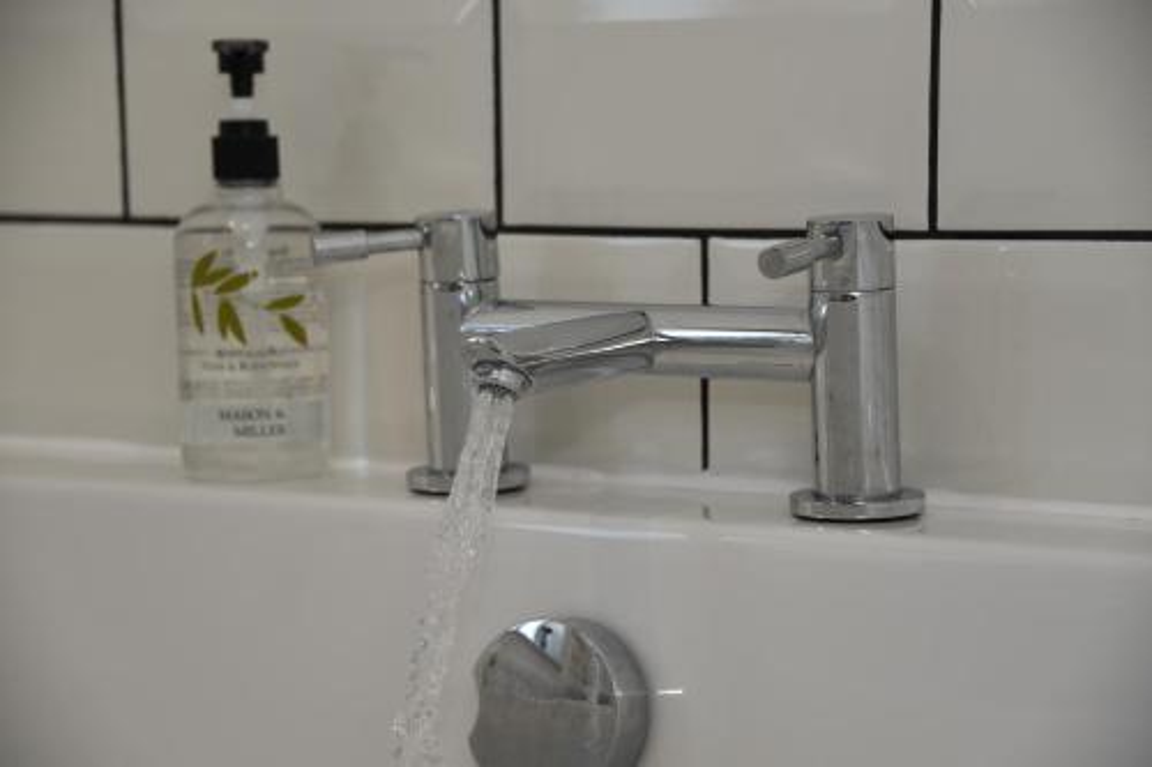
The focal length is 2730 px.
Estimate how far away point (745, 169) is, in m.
1.166
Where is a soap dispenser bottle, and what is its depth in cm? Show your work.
Location: (249, 307)
Opposite edges: (236, 40), (254, 477)
Apparent size = √((254 − 236)² + (477 − 40)²) = 437 px
Actual size ≈ 19.4 cm
Depth = focal length × actual size ÷ apparent size = 2730 × 19.4 ÷ 437 = 121.2 cm
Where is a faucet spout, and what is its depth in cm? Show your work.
Location: (554, 348)
Opposite edges: (466, 353), (653, 339)
Apparent size = √((653 − 466)² + (353 − 339)²) = 188 px
Actual size ≈ 7.5 cm
Depth = focal length × actual size ÷ apparent size = 2730 × 7.5 ÷ 188 = 108.9 cm
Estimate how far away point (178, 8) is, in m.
1.259
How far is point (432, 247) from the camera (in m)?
1.159
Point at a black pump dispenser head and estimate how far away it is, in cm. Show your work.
Location: (245, 134)
Opposite edges: (238, 40), (247, 183)
Apparent size = √((247 − 238)² + (183 − 40)²) = 143 px
Actual size ≈ 6.3 cm
Depth = focal length × actual size ÷ apparent size = 2730 × 6.3 ÷ 143 = 120.3 cm
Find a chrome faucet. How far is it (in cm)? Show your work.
Location: (671, 346)
Opposite edges: (316, 259), (892, 378)
Apparent size = √((892 − 316)² + (378 − 259)²) = 588 px
Actual size ≈ 24.0 cm
Depth = focal length × actual size ÷ apparent size = 2730 × 24.0 ÷ 588 = 111.4 cm
